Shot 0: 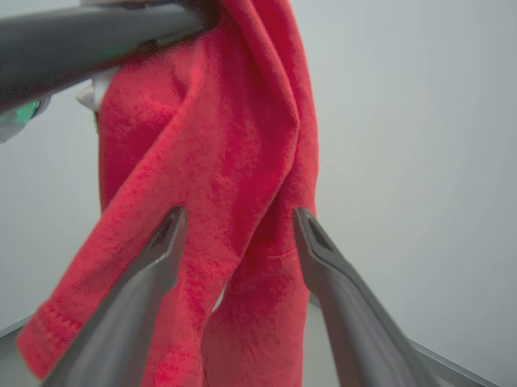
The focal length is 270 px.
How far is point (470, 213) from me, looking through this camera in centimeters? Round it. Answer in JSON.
{"estimate_cm": 52}

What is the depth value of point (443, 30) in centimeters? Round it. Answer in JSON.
{"estimate_cm": 44}

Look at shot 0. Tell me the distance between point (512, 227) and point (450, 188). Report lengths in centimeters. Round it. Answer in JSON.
{"estimate_cm": 12}

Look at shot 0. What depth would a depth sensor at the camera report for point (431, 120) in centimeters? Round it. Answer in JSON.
{"estimate_cm": 50}

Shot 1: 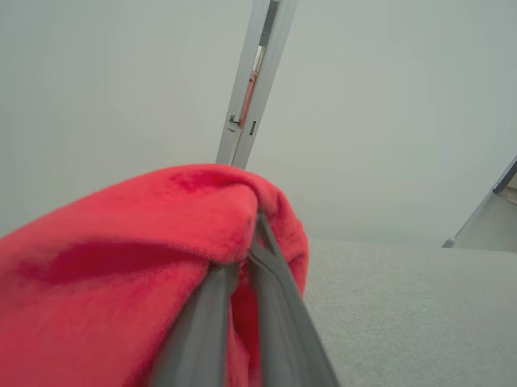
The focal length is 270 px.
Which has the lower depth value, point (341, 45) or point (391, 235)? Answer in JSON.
{"estimate": "point (341, 45)"}

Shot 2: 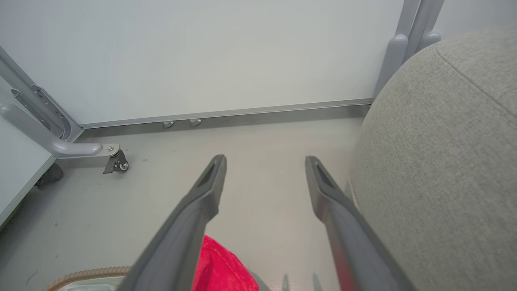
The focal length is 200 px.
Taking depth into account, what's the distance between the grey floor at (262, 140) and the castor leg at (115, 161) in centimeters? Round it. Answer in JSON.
{"estimate_cm": 41}

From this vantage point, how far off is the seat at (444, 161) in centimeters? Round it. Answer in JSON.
{"estimate_cm": 15}

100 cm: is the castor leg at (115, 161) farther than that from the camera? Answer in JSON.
{"estimate": false}

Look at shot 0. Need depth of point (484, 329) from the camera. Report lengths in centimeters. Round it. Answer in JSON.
{"estimate_cm": 57}

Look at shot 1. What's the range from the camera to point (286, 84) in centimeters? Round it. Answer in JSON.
{"estimate_cm": 59}

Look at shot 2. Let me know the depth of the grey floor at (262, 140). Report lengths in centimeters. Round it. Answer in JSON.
{"estimate_cm": 58}

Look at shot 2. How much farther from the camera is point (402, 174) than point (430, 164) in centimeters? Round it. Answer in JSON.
{"estimate_cm": 3}

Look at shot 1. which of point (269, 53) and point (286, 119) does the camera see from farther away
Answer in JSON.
{"estimate": "point (286, 119)"}

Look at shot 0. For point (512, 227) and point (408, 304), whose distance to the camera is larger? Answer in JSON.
{"estimate": "point (408, 304)"}

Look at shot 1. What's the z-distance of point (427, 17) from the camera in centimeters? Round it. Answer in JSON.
{"estimate_cm": 59}

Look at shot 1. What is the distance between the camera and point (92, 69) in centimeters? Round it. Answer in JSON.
{"estimate_cm": 47}

